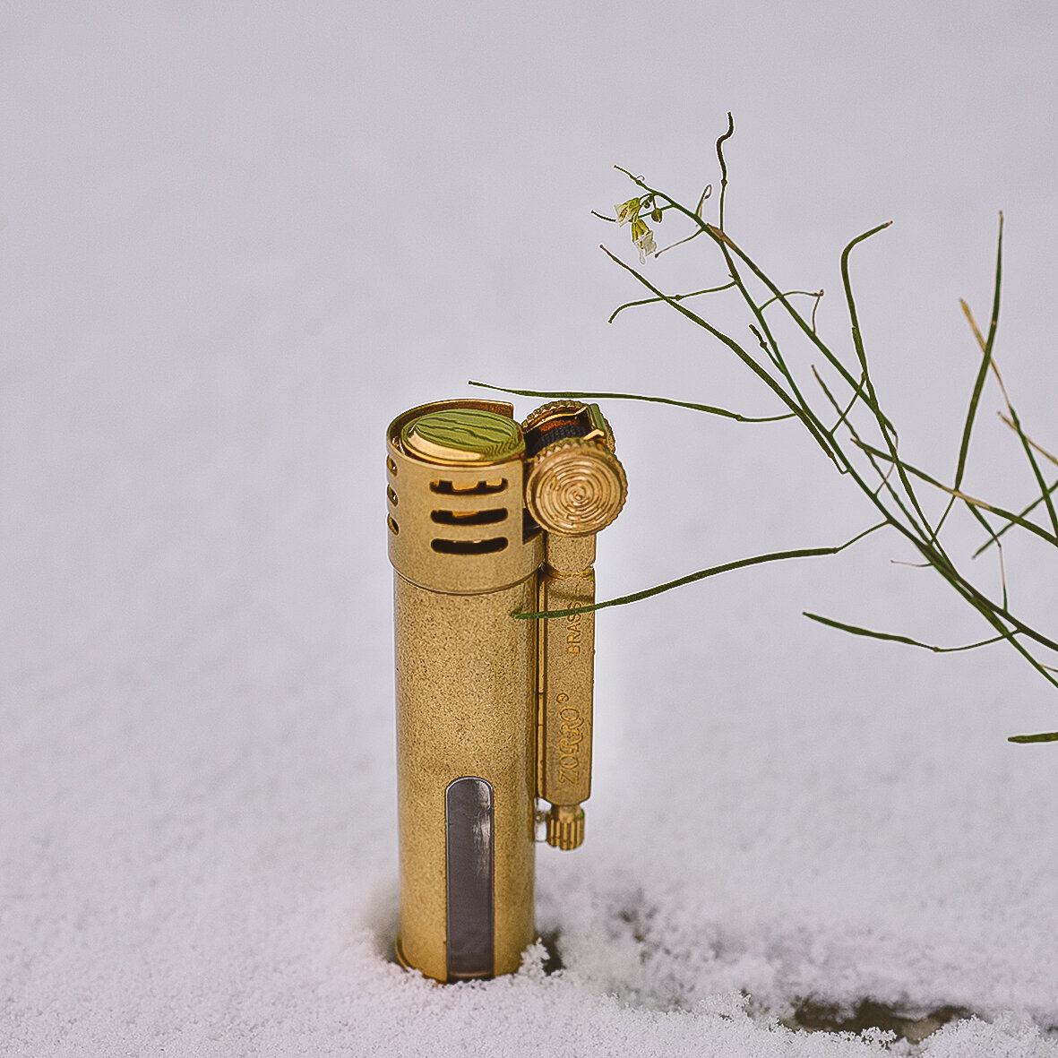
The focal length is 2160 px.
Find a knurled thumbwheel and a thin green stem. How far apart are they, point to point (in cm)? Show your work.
Knurled thumbwheel: pixel (576, 486), depth ≈ 25.3 cm
Thin green stem: pixel (702, 576), depth ≈ 23.4 cm
Difference across the image ≈ 1.7 cm
Depth difference = 25.3 − 23.4 = 1.9 cm
Total distance = √(difference across the image² + depth difference²) = √(1.7² + 1.9²) = 2.5 cm
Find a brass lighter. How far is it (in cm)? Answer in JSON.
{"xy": [492, 662], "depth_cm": 26.2}
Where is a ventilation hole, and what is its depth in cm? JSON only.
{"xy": [469, 546], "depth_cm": 25.4}
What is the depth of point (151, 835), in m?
0.31
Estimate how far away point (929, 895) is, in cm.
29.6
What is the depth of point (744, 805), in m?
0.32
